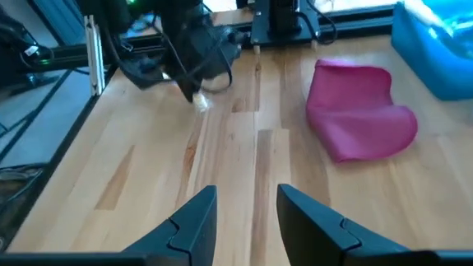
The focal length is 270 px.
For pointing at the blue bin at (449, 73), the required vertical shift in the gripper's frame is up.
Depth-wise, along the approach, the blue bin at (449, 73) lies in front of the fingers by 248 mm.
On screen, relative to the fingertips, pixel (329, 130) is higher.
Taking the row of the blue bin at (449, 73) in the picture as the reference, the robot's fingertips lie below it.
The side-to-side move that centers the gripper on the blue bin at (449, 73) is 269 mm right.
